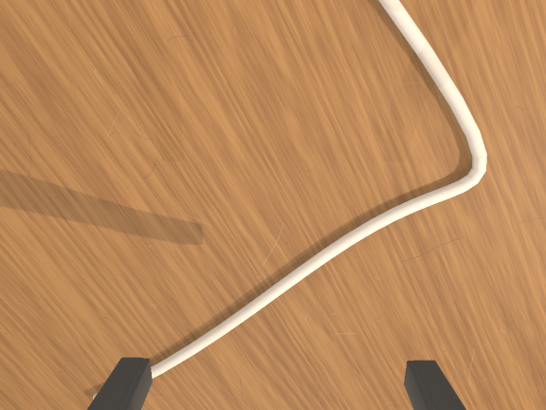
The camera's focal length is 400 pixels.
Question: Need depth of pixel (207, 114) from the camera.
A. 29.8 inches B. 7.3 inches C. 14.8 inches D. 60.3 inches
Answer: B

Question: Tell me the distance from the camera to pixel (345, 21).
A. 6.8 inches B. 4.2 inches
Answer: A

Question: At what distance from the camera does pixel (75, 87) appear?
A. 3.9 inches B. 7.2 inches
Answer: B

Question: how far away is pixel (59, 181) from pixel (75, 87)
A. 1.8 inches B. 1.2 inches
Answer: A

Question: Please compute the straight-line distance between pixel (207, 114) and pixel (187, 374).
A. 6.0 inches B. 11.9 inches
Answer: A

Question: Which is closer to where the photo was taken from, pixel (168, 127) or pixel (187, 374)?
A. pixel (187, 374) B. pixel (168, 127)
Answer: B

Question: What's the z-distance of pixel (59, 181) from the camera?
A. 7.8 inches B. 15.3 inches C. 4.0 inches D. 2.0 inches
Answer: A

Question: depth from camera for pixel (166, 130)
A. 7.4 inches B. 15.2 inches C. 5.2 inches D. 10.6 inches
Answer: A

